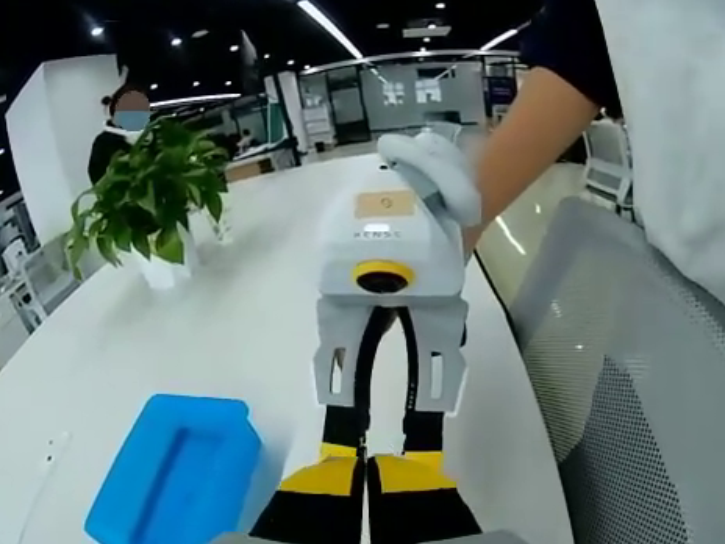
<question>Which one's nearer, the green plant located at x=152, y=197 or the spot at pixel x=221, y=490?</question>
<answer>spot at pixel x=221, y=490</answer>
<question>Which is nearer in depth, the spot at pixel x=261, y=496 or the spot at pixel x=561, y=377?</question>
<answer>spot at pixel x=261, y=496</answer>
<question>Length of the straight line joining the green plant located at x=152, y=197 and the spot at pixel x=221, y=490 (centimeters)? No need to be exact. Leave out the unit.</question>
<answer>45</answer>
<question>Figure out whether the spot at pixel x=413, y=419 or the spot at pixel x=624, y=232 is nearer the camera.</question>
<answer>spot at pixel x=413, y=419</answer>
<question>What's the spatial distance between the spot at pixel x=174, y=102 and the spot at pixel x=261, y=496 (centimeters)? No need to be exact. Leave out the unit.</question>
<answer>602</answer>
